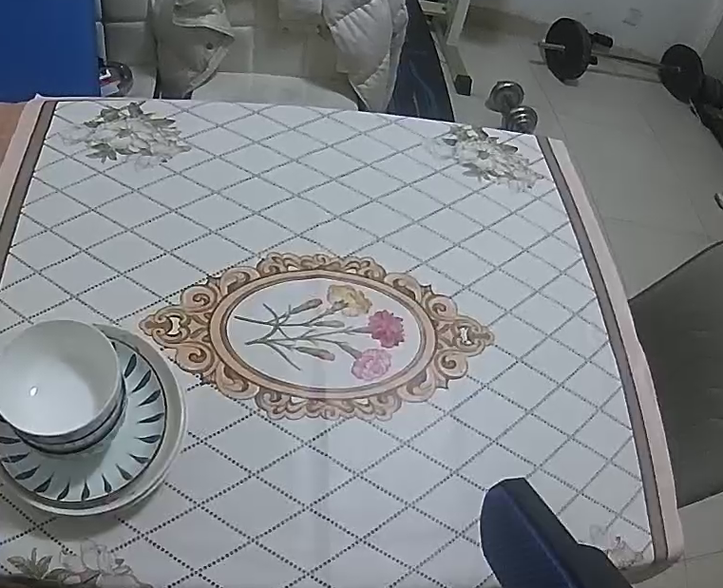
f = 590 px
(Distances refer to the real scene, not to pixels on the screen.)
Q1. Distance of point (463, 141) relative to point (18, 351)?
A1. Between point (18, 351) and point (463, 141), the distance is 695 millimeters.

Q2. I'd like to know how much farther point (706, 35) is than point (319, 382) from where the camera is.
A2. Point (706, 35) is more remote from the camera than point (319, 382) by 1952 millimeters.

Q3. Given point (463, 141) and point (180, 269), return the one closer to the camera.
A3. Checking point (463, 141) against point (180, 269), the one with less depth is point (180, 269).

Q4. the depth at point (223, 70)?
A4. Measured from the camera, point (223, 70) is 1283 millimeters away.

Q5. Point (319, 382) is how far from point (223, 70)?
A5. Point (223, 70) and point (319, 382) sit about 952 millimeters from each other.

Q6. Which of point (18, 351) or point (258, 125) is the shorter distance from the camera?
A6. Of point (258, 125) and point (18, 351), the one nearer the lens is point (18, 351).

